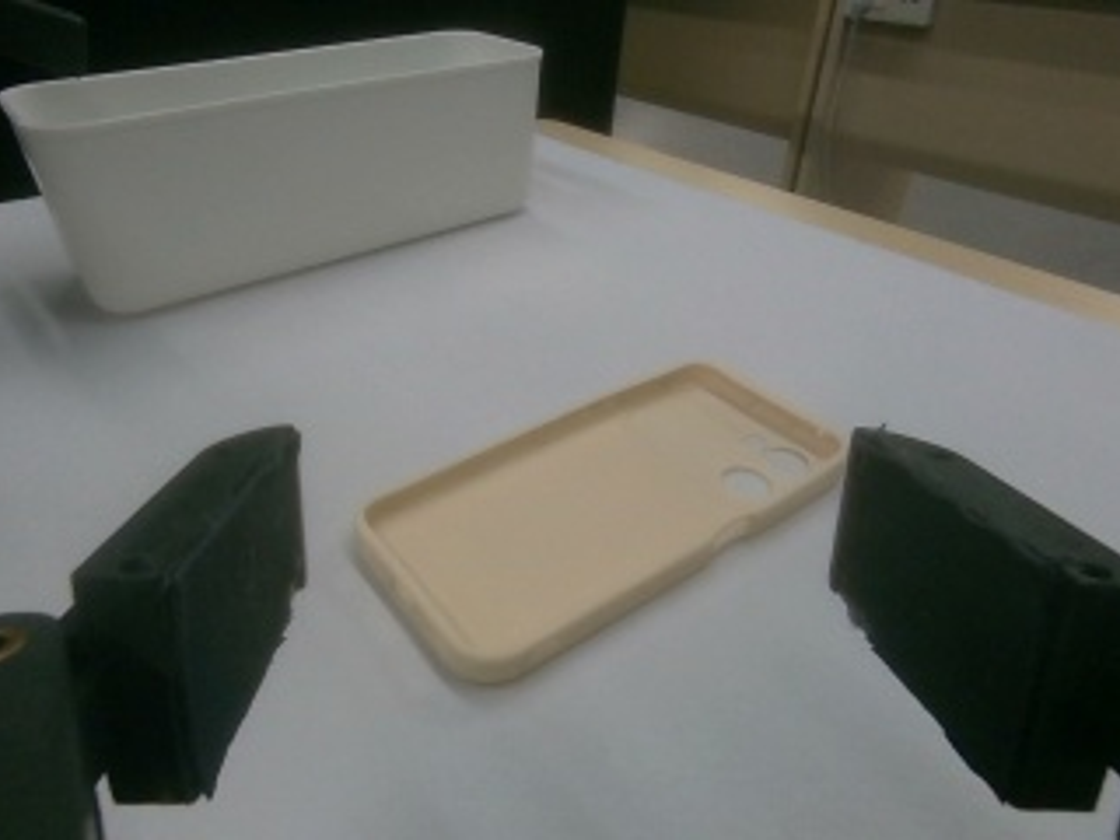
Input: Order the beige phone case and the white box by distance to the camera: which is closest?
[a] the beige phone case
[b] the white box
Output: a
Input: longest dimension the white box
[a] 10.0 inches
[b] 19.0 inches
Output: a
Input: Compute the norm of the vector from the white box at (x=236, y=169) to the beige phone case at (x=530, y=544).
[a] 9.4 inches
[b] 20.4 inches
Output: a
